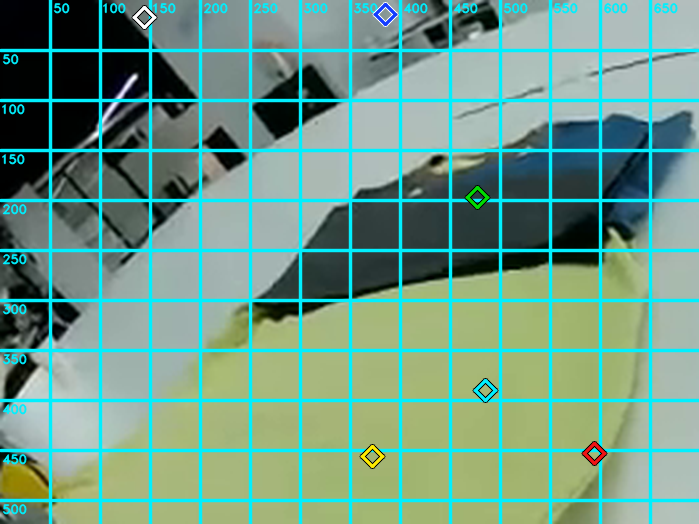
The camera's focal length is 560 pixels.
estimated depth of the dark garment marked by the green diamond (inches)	15
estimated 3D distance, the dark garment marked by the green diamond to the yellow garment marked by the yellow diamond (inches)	9
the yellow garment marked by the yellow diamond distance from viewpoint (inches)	7
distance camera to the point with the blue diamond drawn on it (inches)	106
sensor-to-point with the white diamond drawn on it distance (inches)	127
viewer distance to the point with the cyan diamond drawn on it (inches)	8
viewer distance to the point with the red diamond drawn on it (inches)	6
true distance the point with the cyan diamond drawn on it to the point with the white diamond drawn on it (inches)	147
